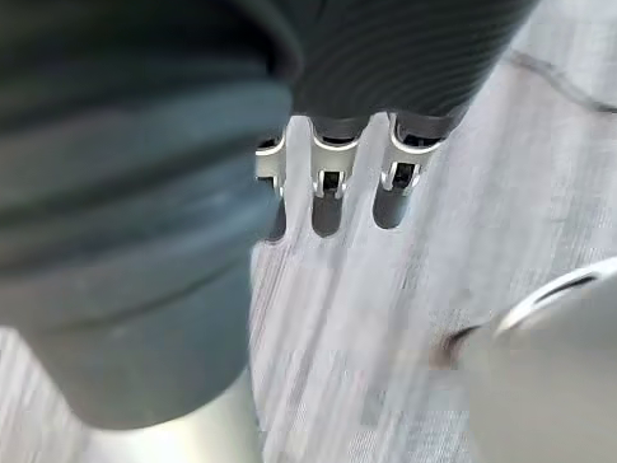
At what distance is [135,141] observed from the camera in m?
0.041

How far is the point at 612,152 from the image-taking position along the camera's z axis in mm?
485

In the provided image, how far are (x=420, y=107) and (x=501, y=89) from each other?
21.38 inches

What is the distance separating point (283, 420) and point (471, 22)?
603 millimetres

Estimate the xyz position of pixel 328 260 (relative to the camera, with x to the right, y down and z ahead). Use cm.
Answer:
(3.2, 4.5, 59.3)

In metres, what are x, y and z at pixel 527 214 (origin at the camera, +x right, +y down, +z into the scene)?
(0.280, -0.021, 0.504)

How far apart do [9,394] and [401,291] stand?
2.920ft

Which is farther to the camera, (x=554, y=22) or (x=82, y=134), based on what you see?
(x=554, y=22)

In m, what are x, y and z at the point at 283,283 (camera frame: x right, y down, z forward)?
(-0.040, 0.084, 0.615)

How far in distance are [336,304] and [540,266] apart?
269mm

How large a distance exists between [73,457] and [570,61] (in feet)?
3.449

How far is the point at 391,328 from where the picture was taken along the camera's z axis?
1.761 ft

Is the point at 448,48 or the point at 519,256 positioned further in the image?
the point at 519,256

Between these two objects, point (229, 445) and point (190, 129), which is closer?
point (190, 129)

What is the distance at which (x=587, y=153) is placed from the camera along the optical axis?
1.625 ft

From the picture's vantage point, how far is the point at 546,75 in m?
0.531

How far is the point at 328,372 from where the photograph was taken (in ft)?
1.826

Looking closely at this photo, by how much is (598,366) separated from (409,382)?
1.185 feet

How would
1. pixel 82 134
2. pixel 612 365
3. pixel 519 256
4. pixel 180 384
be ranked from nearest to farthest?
pixel 82 134
pixel 180 384
pixel 612 365
pixel 519 256

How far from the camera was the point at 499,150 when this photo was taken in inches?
21.00

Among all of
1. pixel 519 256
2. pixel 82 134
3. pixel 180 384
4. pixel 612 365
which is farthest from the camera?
pixel 519 256

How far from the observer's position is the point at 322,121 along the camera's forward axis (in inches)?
4.10

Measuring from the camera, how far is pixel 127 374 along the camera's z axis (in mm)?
56
